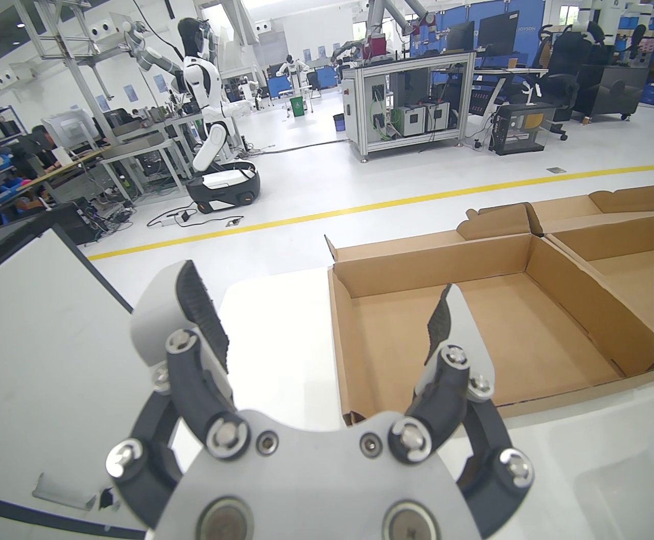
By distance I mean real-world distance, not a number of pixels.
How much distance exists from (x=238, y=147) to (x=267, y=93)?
3.19 metres

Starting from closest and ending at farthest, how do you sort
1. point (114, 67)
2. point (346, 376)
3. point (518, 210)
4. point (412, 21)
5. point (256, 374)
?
point (346, 376), point (256, 374), point (518, 210), point (412, 21), point (114, 67)

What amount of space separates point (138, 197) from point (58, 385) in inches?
159.09

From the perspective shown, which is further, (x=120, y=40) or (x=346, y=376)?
(x=120, y=40)

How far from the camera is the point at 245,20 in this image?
4.60 m

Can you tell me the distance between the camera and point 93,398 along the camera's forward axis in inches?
15.38

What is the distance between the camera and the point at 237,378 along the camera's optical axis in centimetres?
34.6

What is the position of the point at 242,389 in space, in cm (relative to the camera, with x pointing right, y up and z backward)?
(-10.5, -16.0, -33.3)

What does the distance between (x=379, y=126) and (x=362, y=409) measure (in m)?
3.11

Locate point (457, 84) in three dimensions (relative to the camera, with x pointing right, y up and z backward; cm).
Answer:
(153.0, 208.4, -256.1)

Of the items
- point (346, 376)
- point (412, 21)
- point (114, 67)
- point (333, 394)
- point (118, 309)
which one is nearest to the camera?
point (346, 376)

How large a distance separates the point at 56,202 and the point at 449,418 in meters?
3.96

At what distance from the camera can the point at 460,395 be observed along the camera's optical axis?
0.234ft

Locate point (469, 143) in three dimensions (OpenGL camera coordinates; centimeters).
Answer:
(176.0, 151.1, -276.1)

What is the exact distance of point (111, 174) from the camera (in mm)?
3062

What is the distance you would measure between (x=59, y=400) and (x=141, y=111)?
15.603ft

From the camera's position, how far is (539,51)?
2791mm

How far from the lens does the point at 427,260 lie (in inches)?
15.00

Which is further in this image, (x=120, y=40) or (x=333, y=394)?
(x=120, y=40)

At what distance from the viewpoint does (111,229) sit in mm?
2754

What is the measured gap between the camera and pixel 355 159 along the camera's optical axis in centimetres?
294.3

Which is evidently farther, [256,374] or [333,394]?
[256,374]

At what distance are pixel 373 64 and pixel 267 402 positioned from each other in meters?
3.07
